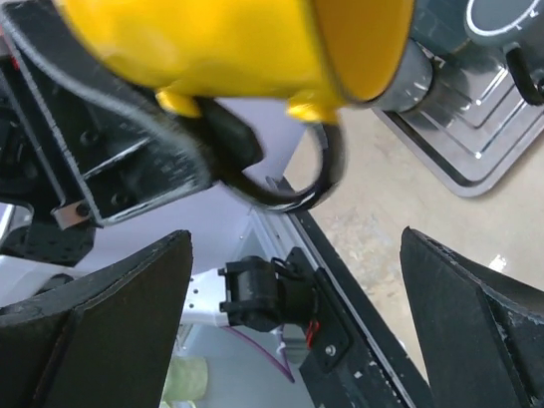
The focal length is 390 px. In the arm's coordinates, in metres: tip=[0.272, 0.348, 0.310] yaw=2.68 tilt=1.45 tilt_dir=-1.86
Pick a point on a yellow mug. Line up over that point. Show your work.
Yellow mug: pixel (301, 24)
Where the gripper would land: right of the image
Error right in the image ≈ 0.072 m (measured parallel to the ground, though from here the point appears left of the landing spot)
Error up in the image ≈ 0.013 m
Image right, in the arm's axes = (cos(yaw), sin(yaw)) = (cos(2.68), sin(2.68)) = (-0.895, 0.445)
Image up, in the arm's axes = (-sin(yaw), cos(yaw)) = (-0.445, -0.895)
Move = error right * image right + error up * image up = 0.072 * (-0.895, 0.445) + 0.013 * (-0.445, -0.895) = (-0.070, 0.020) m
Goal = tip + move = (0.272, 0.348) + (-0.070, 0.020) = (0.202, 0.368) m
Length of the move = sqrt((-0.070)^2 + 0.020^2) = 0.073 m
Lined up to begin with (within 0.02 m)? 0.073 >= 0.02, so no
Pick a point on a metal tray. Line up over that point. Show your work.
Metal tray: pixel (473, 124)
Where the gripper would land: right of the image
Error right in the image ≈ -0.062 m
Error up in the image ≈ 0.214 m
Image right, in the arm's axes = (cos(yaw), sin(yaw)) = (cos(2.68), sin(2.68)) = (-0.895, 0.445)
Image up, in the arm's axes = (-sin(yaw), cos(yaw)) = (-0.445, -0.895)
Move = error right * image right + error up * image up = -0.062 * (-0.895, 0.445) + 0.214 * (-0.445, -0.895) = (-0.040, -0.219) m
Goal = tip + move = (0.272, 0.348) + (-0.040, -0.219) = (0.232, 0.129) m
Length of the move = sqrt((-0.040)^2 + (-0.219)^2) = 0.223 m
Lined up to begin with (within 0.02 m)? 0.223 >= 0.02, so no
